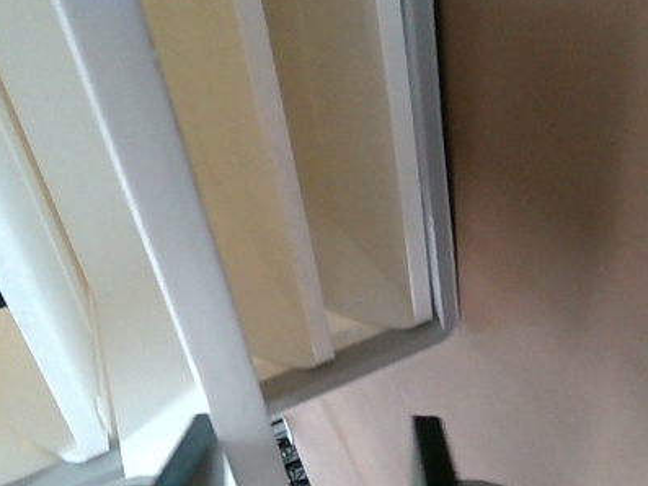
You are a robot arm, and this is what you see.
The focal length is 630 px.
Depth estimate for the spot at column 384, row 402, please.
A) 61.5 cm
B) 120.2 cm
A) 61.5 cm
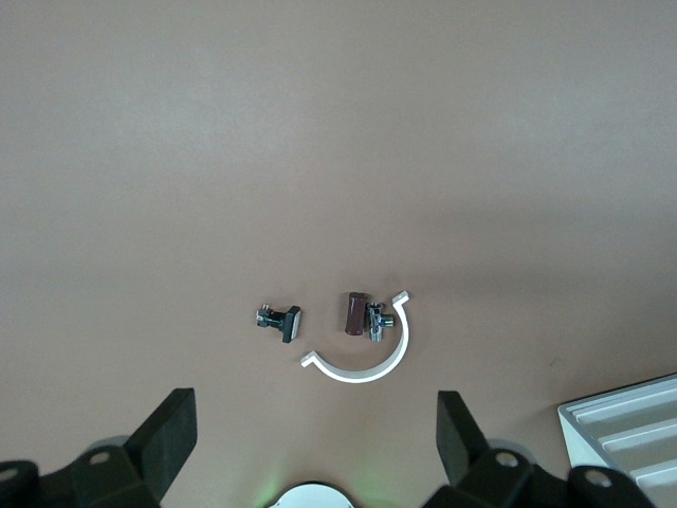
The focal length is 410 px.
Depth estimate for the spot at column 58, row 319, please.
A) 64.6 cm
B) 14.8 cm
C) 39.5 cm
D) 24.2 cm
A) 64.6 cm
